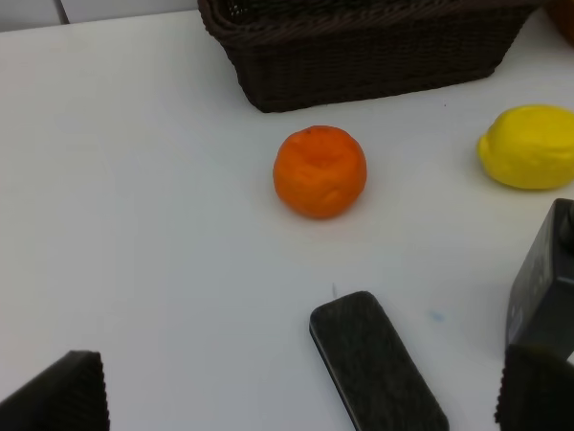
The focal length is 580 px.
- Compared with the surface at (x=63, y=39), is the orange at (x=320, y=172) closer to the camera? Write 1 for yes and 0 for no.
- 1
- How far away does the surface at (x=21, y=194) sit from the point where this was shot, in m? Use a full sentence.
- The camera is separated from the surface at (x=21, y=194) by 0.528 m.
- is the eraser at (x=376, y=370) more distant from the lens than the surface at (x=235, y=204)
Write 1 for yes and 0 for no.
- 0
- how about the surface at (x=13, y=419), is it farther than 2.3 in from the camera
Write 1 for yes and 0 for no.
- 1
